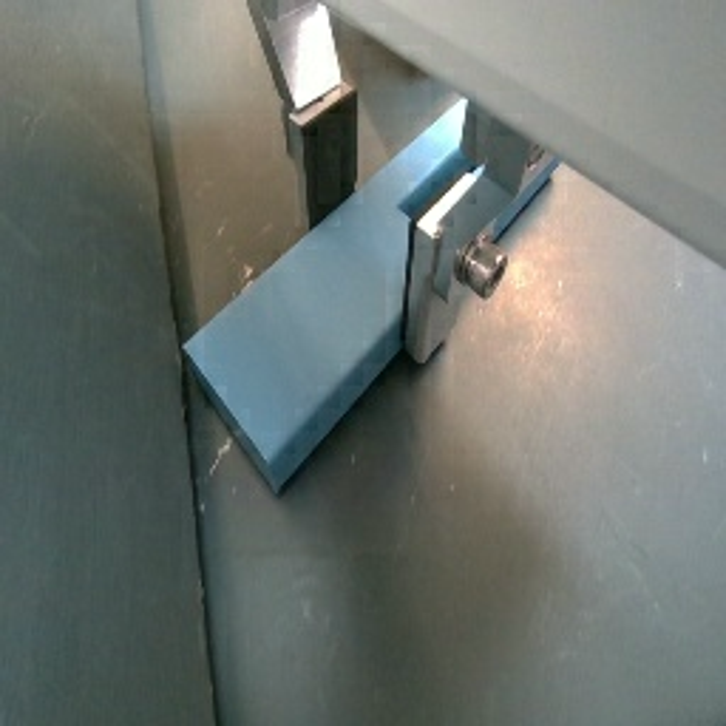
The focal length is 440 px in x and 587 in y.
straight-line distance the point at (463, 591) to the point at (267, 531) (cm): 5
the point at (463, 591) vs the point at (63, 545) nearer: point at (63, 545)
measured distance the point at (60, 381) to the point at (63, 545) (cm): 3
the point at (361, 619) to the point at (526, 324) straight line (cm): 9
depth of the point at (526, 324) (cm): 15
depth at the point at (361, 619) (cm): 11
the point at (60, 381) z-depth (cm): 10
